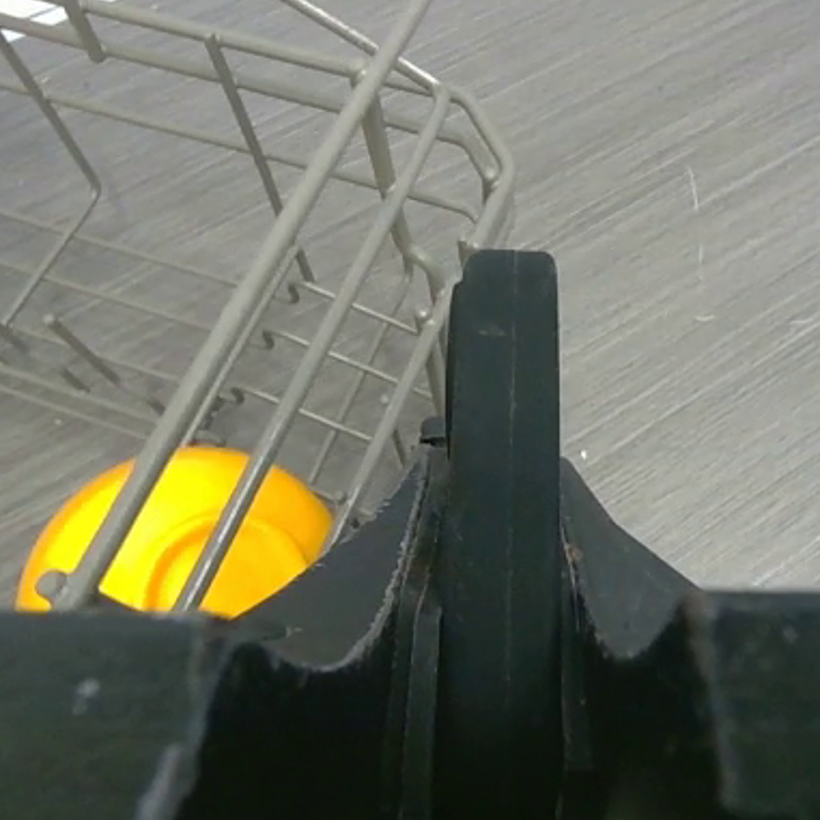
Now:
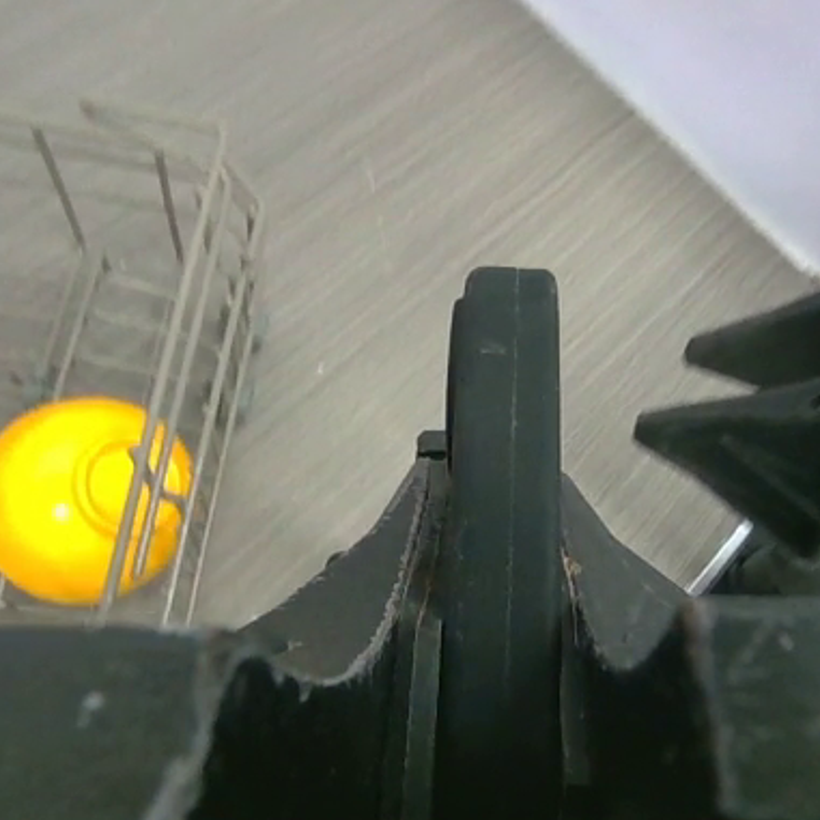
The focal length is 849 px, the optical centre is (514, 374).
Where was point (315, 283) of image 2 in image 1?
[597, 328]
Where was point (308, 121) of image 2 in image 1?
[619, 113]
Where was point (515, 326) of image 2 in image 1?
moved
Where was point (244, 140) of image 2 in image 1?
[530, 133]
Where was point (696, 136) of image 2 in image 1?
out of view
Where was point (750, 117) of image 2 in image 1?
out of view
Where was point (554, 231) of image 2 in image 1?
out of view
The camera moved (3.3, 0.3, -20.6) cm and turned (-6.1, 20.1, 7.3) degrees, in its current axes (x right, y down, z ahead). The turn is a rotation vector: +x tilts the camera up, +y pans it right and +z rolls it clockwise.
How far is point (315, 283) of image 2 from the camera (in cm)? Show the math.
Match in image 1: (597, 328)
Lens distortion: small
Without the rotation = (597, 328) rotated by (6.1, -20.1, -7.3) degrees = (281, 242)
Parallax in y = 242 - 283 = -41 px
Pixels from centre = 242 - 374 = -132 px
Depth = (focal length * move down - pixels from centre * move ahead) / parallax = (849 * 0.3 - (-132) * (-20.6)) / (-41) = (254.7 - 2719.2) / (-41) = -2464.5 / (-41) = 60.1 cm
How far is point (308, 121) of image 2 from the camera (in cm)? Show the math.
Match in image 1: (619, 113)
Lens distortion: small
Without the rotation = (619, 113) rotated by (6.1, -20.1, -7.3) degrees = (273, 9)
Parallax in y = 9 - 121 = -112 px
Pixels from centre = 9 - 374 = -365 px
Depth = (focal length * move down - pixels from centre * move ahead) / parallax = (849 * 0.3 - (-365) * (-20.6)) / (-112) = (254.7 - 7519) / (-112) = -7264.3 / (-112) = 64.9 cm
